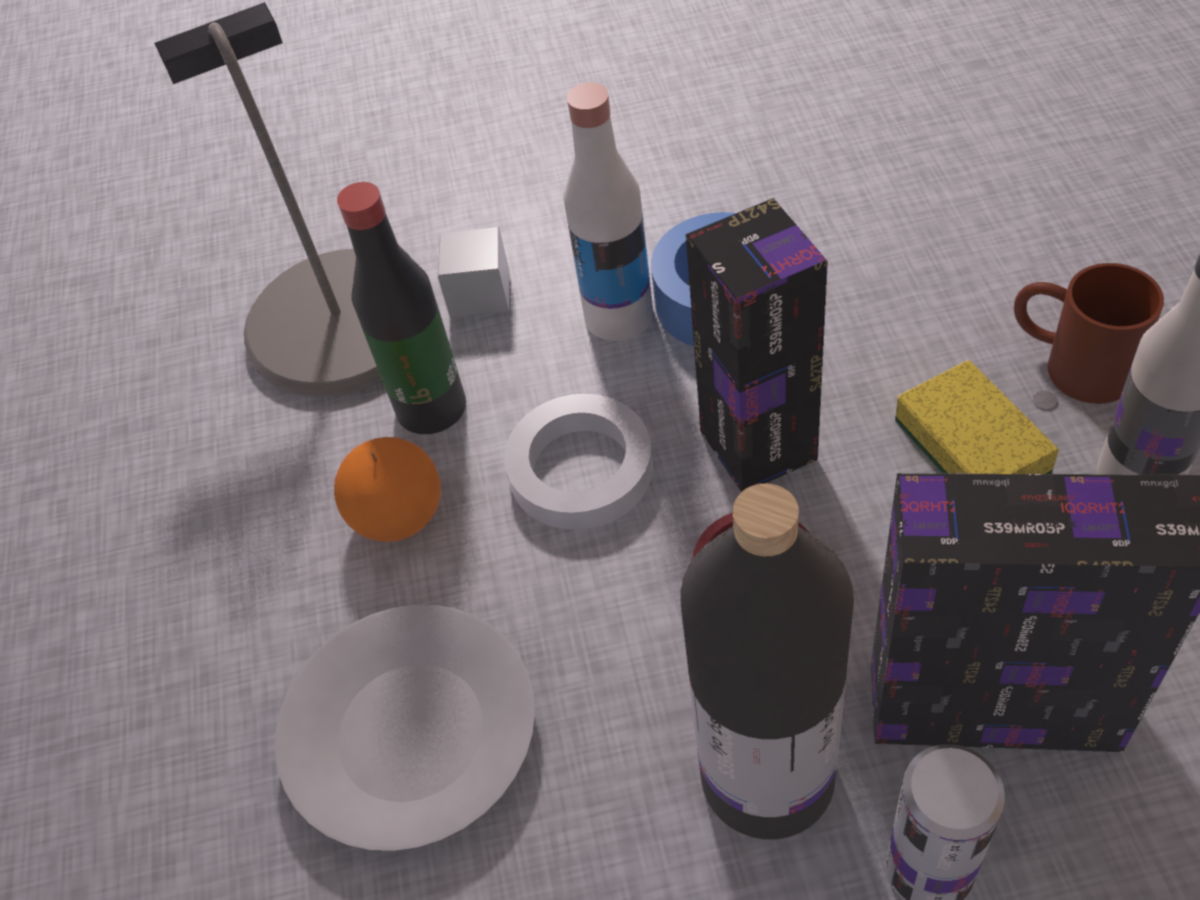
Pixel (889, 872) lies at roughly 0.767 m from the camera.
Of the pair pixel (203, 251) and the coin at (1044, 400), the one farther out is pixel (203, 251).
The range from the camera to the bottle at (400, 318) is 0.921 m.
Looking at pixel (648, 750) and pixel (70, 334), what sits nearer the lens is pixel (648, 750).
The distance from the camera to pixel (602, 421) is 0.996 m.
